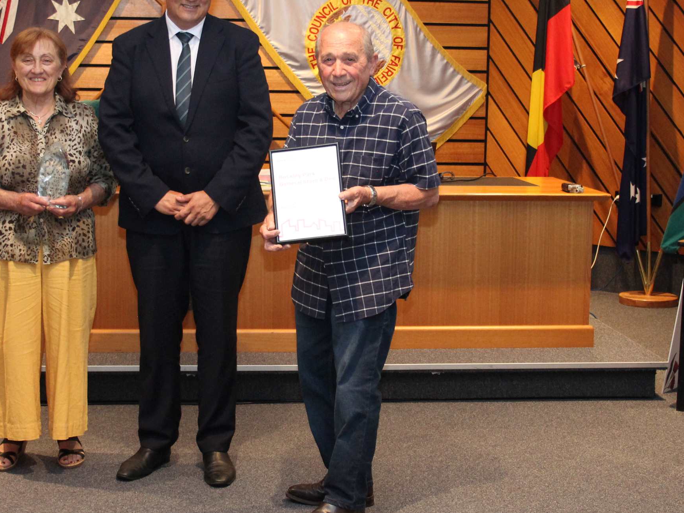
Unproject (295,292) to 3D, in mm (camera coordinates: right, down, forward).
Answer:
(-143, 107, 3040)

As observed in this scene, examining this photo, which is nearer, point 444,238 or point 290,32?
point 444,238

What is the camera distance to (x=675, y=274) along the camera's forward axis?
261 inches

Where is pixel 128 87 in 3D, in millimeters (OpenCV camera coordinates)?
(-703, -557, 3249)

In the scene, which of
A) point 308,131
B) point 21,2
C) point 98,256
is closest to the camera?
point 308,131

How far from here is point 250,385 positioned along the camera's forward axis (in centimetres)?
425

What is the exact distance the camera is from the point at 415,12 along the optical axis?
685cm

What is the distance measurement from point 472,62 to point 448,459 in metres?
3.97

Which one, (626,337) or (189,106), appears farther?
(626,337)

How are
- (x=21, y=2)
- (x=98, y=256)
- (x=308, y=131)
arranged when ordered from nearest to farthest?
(x=308, y=131) < (x=98, y=256) < (x=21, y=2)

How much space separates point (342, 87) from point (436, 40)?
4281 mm

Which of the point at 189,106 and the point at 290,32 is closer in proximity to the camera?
the point at 189,106

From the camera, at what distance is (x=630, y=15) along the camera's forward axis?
20.1ft

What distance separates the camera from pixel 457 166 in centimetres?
710

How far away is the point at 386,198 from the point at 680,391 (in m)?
2.12

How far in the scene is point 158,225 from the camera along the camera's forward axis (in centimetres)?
326

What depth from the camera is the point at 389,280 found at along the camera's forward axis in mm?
2869

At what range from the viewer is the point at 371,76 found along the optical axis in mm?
2908

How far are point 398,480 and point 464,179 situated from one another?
2108 millimetres

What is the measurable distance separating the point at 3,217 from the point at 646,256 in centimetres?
464

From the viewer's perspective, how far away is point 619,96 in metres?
6.22

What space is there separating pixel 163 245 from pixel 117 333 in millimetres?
1168

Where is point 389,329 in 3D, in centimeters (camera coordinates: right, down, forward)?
(14, 21, 294)
